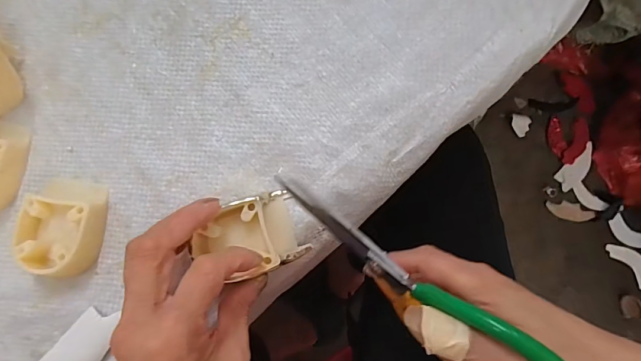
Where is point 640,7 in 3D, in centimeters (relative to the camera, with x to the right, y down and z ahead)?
(54.7, -29.5, 67.5)

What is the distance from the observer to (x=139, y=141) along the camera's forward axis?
0.881ft

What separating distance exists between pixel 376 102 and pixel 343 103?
0.02 metres

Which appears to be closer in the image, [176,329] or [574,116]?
[176,329]

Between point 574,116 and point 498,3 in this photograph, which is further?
point 574,116

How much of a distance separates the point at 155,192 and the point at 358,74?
156mm

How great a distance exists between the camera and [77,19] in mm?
282

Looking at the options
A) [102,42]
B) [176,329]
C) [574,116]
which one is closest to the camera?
[176,329]

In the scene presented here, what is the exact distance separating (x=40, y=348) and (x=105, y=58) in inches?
7.82

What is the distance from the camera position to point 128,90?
0.27m

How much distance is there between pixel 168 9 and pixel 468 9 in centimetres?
20.4

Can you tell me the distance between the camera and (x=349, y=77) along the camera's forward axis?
0.26 metres

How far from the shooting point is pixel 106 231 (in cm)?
26.4

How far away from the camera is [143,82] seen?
272 mm

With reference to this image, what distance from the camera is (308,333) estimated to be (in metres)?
0.68

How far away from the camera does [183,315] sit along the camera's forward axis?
185mm

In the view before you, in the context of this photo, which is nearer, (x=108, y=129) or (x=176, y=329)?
(x=176, y=329)

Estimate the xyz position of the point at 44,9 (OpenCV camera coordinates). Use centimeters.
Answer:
(-19.9, -12.3, 28.4)

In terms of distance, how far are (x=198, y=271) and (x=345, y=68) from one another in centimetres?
15.7

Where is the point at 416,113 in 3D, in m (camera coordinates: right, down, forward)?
(0.062, -0.043, 0.255)

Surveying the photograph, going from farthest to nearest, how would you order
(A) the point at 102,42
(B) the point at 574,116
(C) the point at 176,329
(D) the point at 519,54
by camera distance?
1. (B) the point at 574,116
2. (A) the point at 102,42
3. (D) the point at 519,54
4. (C) the point at 176,329

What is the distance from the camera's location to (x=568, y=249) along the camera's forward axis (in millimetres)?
907

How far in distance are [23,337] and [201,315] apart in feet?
0.52
